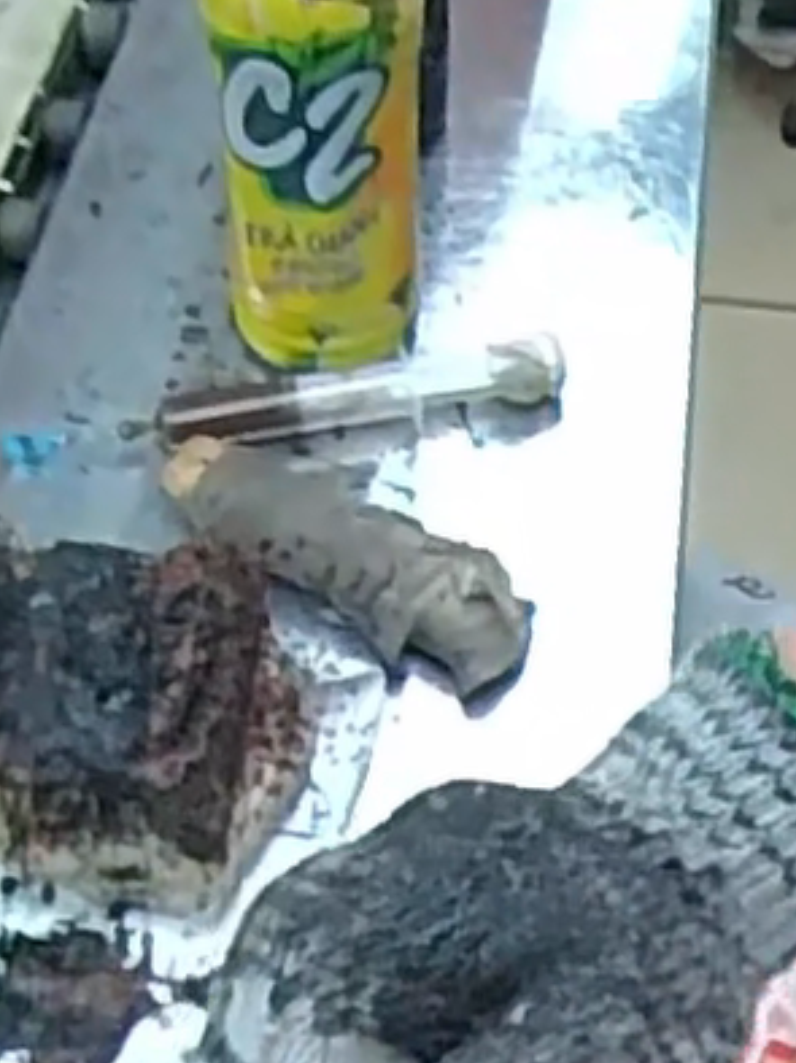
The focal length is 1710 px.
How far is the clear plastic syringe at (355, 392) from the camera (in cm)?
54.1
